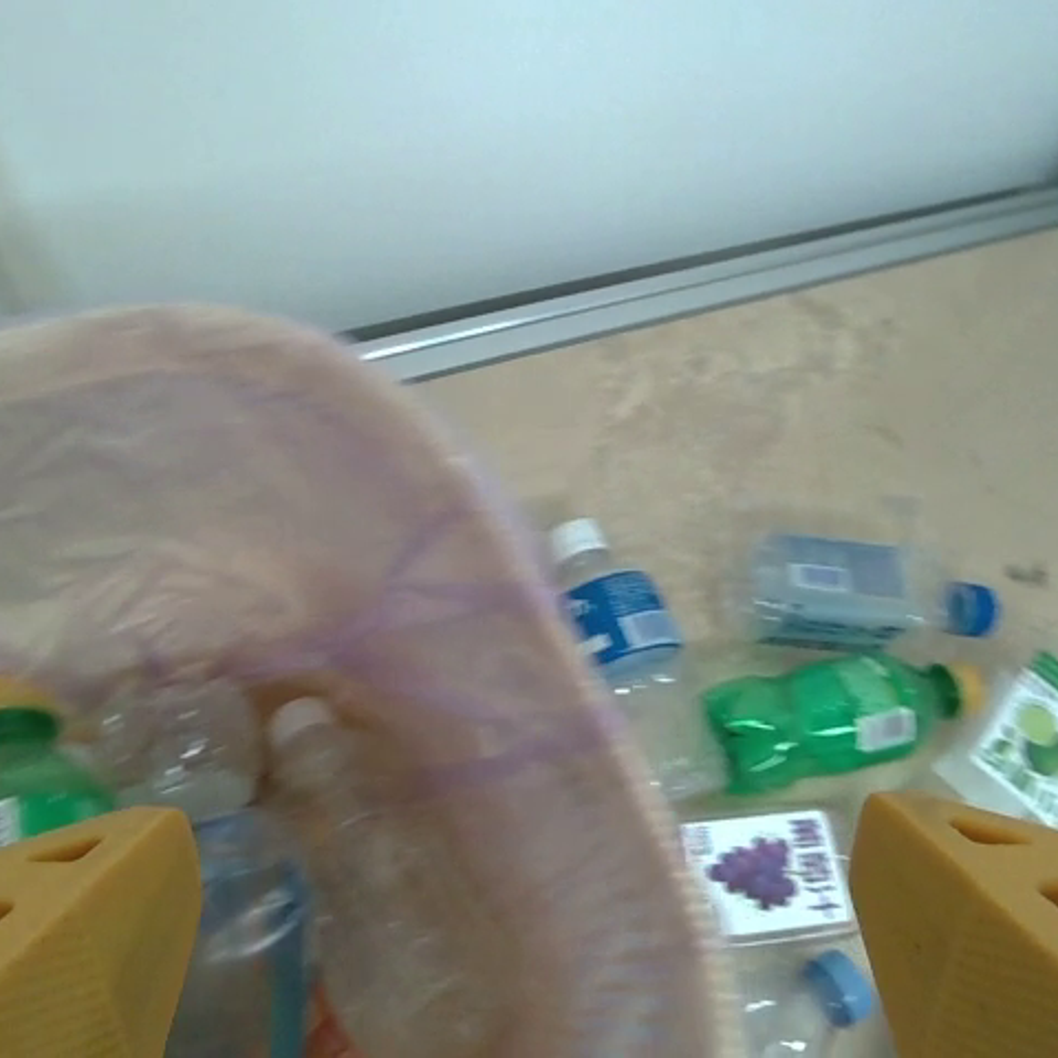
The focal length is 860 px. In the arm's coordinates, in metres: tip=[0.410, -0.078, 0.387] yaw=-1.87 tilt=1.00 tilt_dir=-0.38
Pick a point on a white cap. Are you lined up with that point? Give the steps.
White cap: at (305, 715)
Going straight down, the gripper lands at: (426, 973)
Offset right in the image ≈ -0.057 m
Offset up in the image ≈ 0.102 m
Image right, in the arm's axes = (cos(yaw), sin(yaw)) = (cos(-1.87), sin(-1.87)) = (-0.295, -0.956)
Image up, in the arm's axes = (-sin(yaw), cos(yaw)) = (0.956, -0.295)
Move = offset right · image right + offset up · image up = -0.057 · (-0.295, -0.956) + 0.102 · (0.956, -0.295) = (0.114, 0.024) m
Target = tip + move = (0.410, -0.078) + (0.114, 0.024) = (0.524, -0.054) m
Length of the move = √(0.114² + 0.024²) = 0.116 m
Lined up (within 0.02 m)? 0.116 ≥ 0.02, so no
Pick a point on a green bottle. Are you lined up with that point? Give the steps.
Green bottle: at (843, 715)
Going straight down, the gripper lands at: (426, 973)
Offset right in the image ≈ 0.210 m
Offset up in the image ≈ 0.124 m
Image right, in the arm's axes = (cos(yaw), sin(yaw)) = (cos(-1.87), sin(-1.87)) = (-0.295, -0.956)
Image up, in the arm's axes = (-sin(yaw), cos(yaw)) = (0.956, -0.295)
Move = offset right · image right + offset up · image up = 0.210 · (-0.295, -0.956) + 0.124 · (0.956, -0.295) = (0.057, -0.237) m
Target = tip + move = (0.410, -0.078) + (0.057, -0.237) = (0.467, -0.315) m
Length of the move = √(0.057² + (-0.237)²) = 0.244 m
Lined up (within 0.02 m)? 0.244 ≥ 0.02, so no
